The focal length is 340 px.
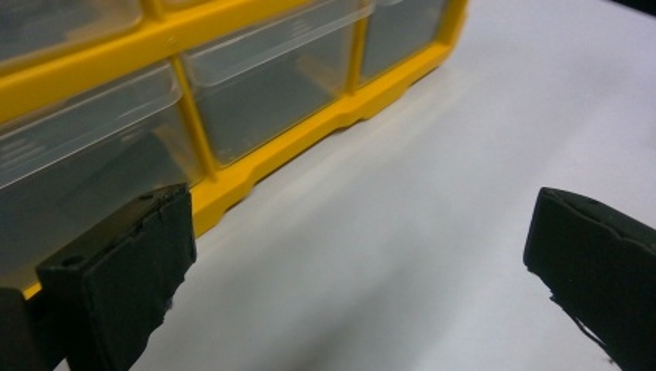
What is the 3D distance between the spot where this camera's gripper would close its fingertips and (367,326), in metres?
0.09

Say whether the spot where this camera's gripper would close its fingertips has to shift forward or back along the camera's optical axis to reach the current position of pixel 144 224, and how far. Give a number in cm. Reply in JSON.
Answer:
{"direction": "back", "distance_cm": 4.5}

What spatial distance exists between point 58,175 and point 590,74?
17.26 inches

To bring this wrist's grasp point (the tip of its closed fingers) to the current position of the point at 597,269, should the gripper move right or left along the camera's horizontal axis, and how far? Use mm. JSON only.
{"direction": "right", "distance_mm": 47}

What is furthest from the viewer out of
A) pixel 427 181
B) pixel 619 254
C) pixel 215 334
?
pixel 427 181

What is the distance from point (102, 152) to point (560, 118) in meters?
0.34

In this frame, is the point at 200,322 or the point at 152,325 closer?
the point at 152,325

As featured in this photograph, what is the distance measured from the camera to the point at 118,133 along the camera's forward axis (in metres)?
0.14

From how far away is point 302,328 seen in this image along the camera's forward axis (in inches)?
6.81

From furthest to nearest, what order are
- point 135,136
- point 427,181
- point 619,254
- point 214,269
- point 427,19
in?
1. point 427,19
2. point 427,181
3. point 214,269
4. point 135,136
5. point 619,254

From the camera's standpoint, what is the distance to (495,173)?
0.25 m

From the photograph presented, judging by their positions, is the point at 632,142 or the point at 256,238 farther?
the point at 632,142

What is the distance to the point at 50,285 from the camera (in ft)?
0.18

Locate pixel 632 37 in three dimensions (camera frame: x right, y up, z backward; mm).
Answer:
(354, 173, -390)

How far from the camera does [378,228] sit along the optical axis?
21.3cm

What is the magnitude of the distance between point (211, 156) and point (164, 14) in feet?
0.26

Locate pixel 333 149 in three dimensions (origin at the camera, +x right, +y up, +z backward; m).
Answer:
(0.004, 0.027, -0.251)

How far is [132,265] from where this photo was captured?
6.5 cm

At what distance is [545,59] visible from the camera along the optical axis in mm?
349

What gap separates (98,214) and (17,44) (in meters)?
0.08

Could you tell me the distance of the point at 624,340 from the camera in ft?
0.21

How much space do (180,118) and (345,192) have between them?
113mm

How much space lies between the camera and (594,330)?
71 millimetres

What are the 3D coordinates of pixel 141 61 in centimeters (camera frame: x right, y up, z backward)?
(-6.8, 4.6, -12.2)

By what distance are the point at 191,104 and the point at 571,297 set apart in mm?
154

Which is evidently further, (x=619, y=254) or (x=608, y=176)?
(x=608, y=176)

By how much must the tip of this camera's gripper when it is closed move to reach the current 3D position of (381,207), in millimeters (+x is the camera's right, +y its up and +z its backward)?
(26, -7, -108)
